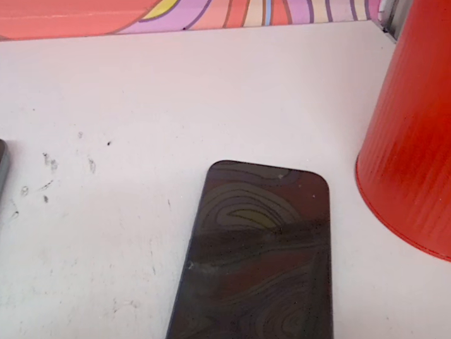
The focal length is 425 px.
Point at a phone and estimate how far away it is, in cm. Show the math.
Position in the image: (251, 305)
Opposite edges: (174, 303), (333, 337)
Apparent size = √((333 - 174)² + (337 - 303)²) = 163 px
True size ≈ 7.2 cm
Distance = focal length · true size / apparent size = 425 · 7.2 / 163 = 18.8 cm
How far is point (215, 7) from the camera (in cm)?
42.9
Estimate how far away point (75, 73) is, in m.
0.34
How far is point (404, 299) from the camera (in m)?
0.21
